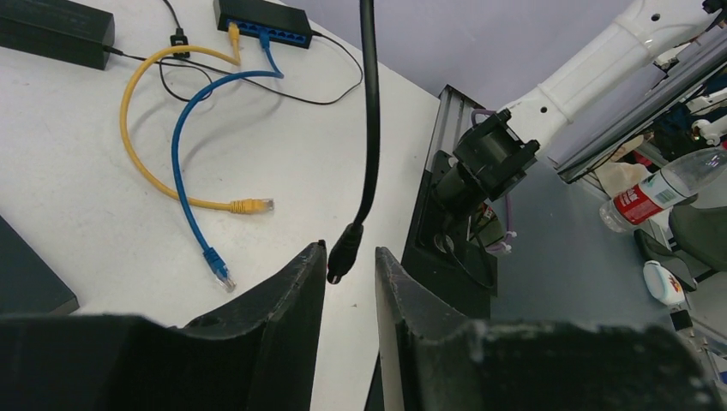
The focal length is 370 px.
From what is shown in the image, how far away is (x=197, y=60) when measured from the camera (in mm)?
474

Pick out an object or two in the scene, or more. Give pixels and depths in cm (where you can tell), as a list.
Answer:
- black switch (261, 19): 54.0 cm
- black barrel plug (344, 256)

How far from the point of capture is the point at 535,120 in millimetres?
393

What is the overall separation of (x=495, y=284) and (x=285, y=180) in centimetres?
29.8

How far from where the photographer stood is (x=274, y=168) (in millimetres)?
433

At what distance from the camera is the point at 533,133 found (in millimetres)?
395

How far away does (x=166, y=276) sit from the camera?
31.6cm

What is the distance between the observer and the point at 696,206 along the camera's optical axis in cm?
207.5

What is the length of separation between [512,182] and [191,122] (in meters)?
0.372

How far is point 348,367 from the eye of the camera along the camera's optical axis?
13.47 inches

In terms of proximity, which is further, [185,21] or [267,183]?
[185,21]

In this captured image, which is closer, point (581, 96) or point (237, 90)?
point (581, 96)

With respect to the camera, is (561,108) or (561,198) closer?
(561,108)

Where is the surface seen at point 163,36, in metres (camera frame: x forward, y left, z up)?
(0.472, 0.255, 0.224)

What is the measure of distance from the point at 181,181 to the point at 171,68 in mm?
194

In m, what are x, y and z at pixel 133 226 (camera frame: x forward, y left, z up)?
(0.327, 0.203, -0.014)

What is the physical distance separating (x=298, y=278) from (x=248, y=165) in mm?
340

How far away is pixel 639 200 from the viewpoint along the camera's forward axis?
25.77 inches
